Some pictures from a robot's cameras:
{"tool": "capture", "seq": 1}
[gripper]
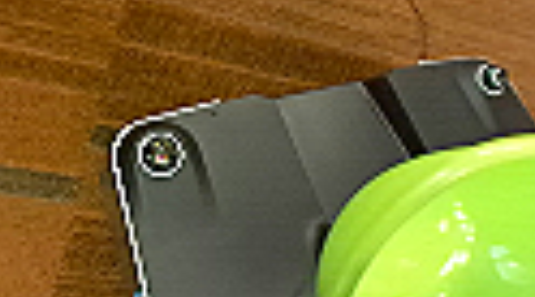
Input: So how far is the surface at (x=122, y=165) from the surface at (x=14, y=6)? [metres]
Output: 0.542 m.
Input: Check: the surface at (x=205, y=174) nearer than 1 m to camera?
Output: Yes.
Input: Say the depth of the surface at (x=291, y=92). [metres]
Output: 0.877 m.
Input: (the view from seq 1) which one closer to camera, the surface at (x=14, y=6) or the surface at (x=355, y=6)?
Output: The surface at (x=14, y=6).
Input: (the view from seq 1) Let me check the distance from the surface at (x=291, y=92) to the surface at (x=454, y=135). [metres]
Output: 0.370 m.
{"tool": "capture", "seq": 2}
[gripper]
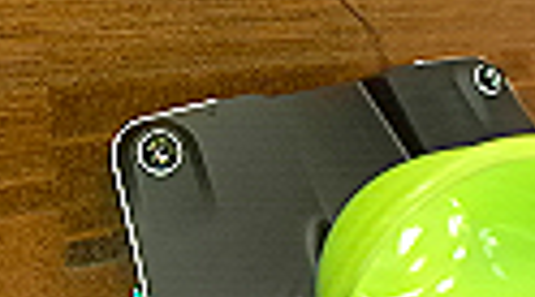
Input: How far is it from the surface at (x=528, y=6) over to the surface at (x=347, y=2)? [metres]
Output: 0.613 m.
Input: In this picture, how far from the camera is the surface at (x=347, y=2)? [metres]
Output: 1.017 m.
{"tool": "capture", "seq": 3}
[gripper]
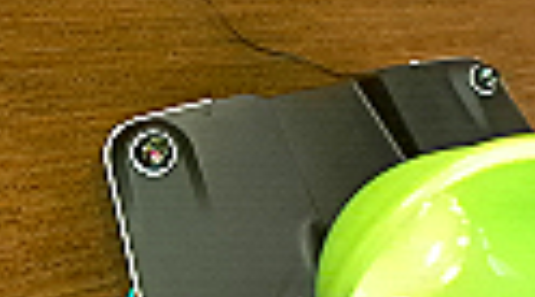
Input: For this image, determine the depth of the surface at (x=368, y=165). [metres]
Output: 0.595 m.
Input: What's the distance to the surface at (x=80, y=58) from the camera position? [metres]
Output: 0.678 m.
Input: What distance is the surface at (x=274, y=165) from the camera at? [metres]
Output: 0.510 m.
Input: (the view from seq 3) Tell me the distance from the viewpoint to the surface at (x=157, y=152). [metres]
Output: 0.471 m.
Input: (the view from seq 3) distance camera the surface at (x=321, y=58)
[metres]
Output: 0.748 m.
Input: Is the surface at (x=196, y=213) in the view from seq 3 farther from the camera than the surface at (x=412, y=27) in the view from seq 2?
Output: No.
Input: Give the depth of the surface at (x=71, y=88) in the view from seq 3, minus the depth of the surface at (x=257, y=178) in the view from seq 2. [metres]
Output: 0.127 m.
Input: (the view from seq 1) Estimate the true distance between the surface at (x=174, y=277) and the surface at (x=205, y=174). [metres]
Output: 0.122 m.
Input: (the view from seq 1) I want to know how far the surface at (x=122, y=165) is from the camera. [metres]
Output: 0.446 m.
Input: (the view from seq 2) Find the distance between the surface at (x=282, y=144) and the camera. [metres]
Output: 0.532 m.
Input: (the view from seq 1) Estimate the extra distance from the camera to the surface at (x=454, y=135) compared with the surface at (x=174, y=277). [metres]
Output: 0.183 m.
